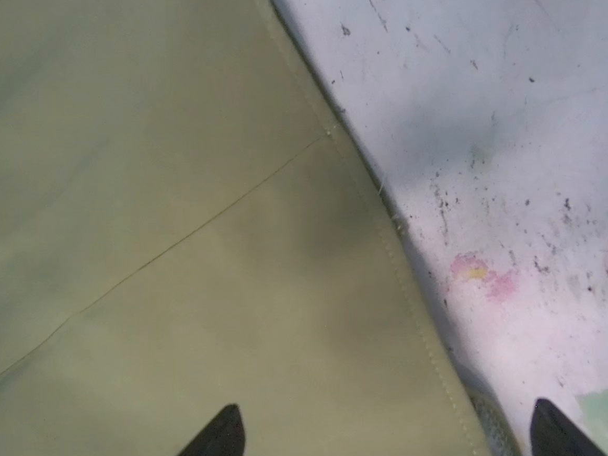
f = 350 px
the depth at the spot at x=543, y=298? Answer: about 127 mm
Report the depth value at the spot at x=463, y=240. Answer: about 139 mm
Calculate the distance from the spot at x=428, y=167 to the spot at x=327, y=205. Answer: about 49 mm
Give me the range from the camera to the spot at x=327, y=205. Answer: about 165 mm
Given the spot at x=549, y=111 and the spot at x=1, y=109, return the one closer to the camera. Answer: the spot at x=549, y=111
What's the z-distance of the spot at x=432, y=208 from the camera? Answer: about 143 mm
